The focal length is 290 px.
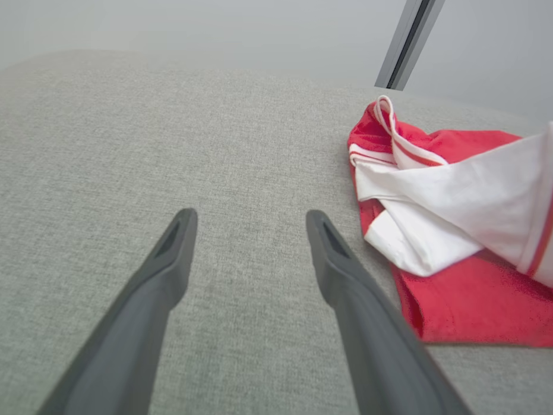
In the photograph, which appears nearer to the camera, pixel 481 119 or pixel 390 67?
pixel 481 119

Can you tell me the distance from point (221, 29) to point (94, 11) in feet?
0.898

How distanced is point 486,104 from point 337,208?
708 mm

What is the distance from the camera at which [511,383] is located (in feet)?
0.435

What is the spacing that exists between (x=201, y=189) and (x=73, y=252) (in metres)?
0.077

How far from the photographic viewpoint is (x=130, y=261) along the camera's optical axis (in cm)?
14.5

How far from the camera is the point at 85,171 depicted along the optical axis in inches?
7.18

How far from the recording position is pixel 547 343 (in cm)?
14.4

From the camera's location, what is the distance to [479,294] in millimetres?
149

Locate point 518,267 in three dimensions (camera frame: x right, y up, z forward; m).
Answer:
(0.126, -0.032, 0.156)

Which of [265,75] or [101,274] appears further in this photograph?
[265,75]

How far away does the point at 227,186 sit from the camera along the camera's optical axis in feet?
0.617

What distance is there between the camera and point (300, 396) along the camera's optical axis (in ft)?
0.388

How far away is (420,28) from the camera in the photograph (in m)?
0.594

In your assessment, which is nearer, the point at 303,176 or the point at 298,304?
the point at 298,304

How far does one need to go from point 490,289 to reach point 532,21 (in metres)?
0.704

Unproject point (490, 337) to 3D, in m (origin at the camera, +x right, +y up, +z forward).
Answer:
(0.099, -0.060, 0.138)
